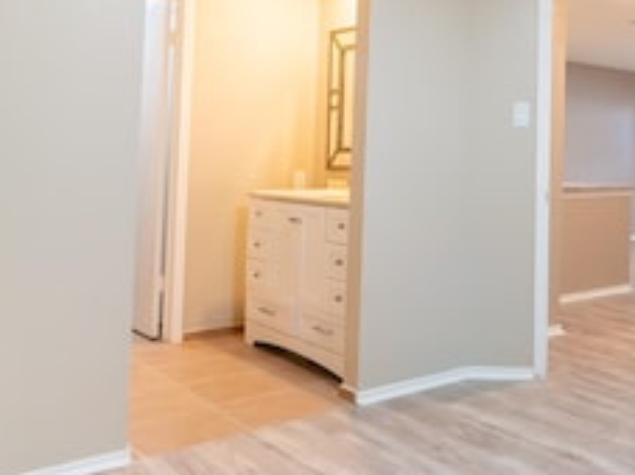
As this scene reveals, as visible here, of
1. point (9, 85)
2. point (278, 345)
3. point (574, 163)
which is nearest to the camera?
point (9, 85)

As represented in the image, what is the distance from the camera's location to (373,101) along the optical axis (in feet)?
10.8

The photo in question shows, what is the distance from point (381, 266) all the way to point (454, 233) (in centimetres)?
42

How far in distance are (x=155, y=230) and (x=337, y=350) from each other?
5.14ft

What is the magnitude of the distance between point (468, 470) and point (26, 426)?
142cm

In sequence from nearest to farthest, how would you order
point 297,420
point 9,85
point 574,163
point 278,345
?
point 9,85, point 297,420, point 278,345, point 574,163

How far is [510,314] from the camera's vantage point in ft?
11.8

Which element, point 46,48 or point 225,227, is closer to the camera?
point 46,48

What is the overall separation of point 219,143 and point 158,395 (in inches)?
62.7

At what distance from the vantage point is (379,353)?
135 inches

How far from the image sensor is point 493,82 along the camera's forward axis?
3.49 m

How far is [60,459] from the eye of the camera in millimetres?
2844

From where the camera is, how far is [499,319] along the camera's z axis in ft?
11.9

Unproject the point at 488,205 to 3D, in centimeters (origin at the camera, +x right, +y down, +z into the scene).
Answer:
(83, -15, 356)

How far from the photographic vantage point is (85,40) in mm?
2709

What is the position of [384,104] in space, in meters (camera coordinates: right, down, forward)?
(0.31, -0.59, 3.31)

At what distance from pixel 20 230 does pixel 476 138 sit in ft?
6.25

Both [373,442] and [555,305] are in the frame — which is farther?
[555,305]

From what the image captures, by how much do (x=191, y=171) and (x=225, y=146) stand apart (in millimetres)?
243

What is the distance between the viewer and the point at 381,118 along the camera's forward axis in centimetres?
331

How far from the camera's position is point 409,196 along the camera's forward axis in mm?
3427

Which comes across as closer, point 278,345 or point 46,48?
point 46,48

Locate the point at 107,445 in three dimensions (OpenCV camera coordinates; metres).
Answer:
(-0.65, 0.68, 2.92)
